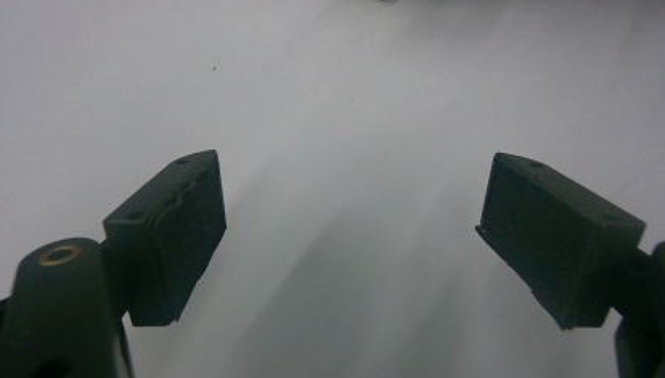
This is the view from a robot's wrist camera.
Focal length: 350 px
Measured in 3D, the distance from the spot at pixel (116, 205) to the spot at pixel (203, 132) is 4.8 cm.
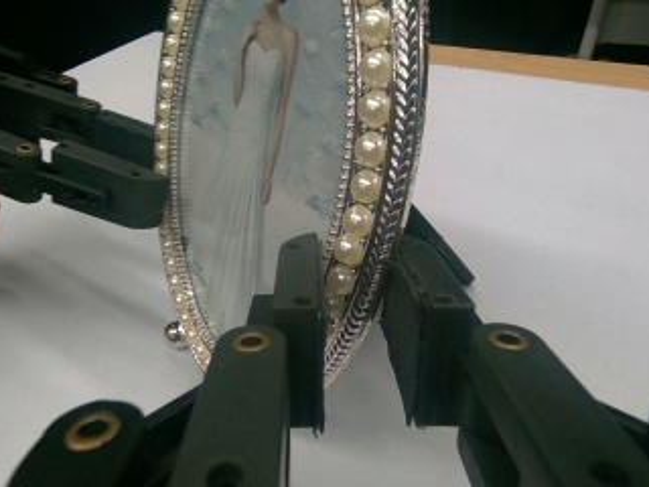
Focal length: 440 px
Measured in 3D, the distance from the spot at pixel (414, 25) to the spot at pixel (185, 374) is 16.2 cm.
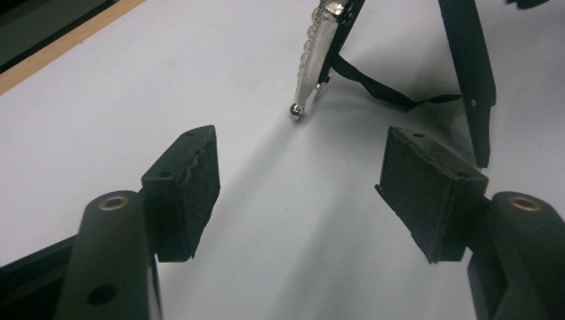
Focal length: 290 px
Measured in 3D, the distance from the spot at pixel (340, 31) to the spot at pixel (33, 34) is 184.3 cm.
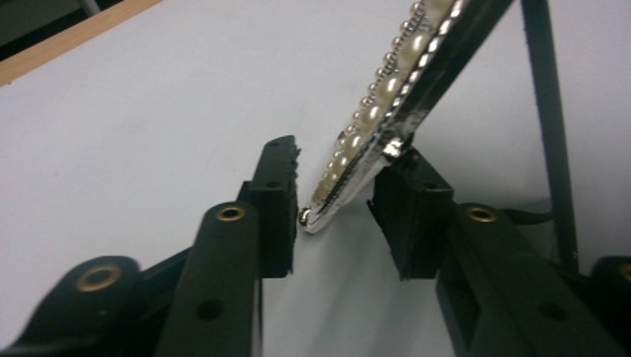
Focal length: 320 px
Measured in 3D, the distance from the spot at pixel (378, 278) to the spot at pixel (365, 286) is 0.7 cm.
